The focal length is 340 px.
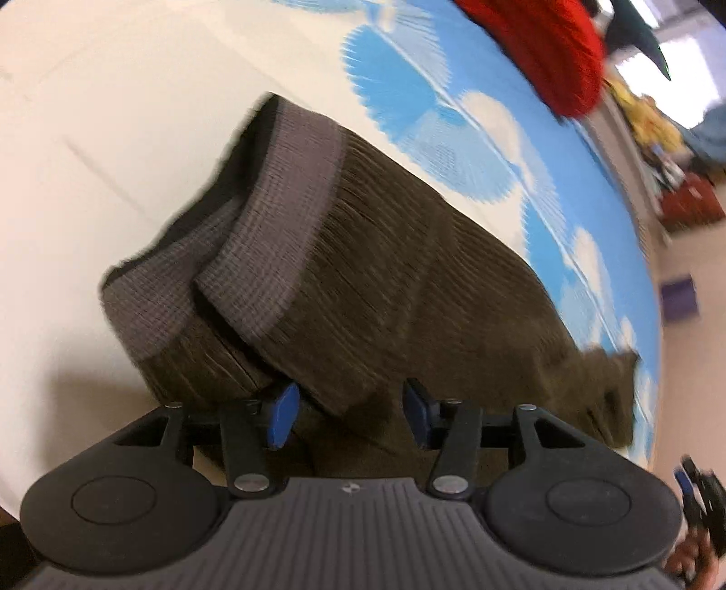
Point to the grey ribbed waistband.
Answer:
(282, 218)

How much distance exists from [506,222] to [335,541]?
0.381 meters

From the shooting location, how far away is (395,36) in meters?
0.326

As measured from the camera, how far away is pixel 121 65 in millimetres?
154

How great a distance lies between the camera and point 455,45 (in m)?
0.416

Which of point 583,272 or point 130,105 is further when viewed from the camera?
point 583,272

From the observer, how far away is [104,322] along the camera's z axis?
0.462 feet

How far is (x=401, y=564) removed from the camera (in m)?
0.040

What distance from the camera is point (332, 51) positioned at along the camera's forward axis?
0.855ft

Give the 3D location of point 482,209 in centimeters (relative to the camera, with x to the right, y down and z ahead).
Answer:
(13.6, -9.9, 32.9)

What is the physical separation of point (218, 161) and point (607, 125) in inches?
57.25

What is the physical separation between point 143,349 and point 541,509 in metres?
0.134

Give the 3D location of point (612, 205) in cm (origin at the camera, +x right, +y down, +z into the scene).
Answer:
(79.0, -29.7, 77.4)

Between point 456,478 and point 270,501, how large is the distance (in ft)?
0.123

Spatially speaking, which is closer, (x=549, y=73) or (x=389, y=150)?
(x=389, y=150)

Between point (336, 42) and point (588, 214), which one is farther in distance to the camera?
point (588, 214)

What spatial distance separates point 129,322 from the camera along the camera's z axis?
109mm

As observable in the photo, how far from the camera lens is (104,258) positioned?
0.474 ft
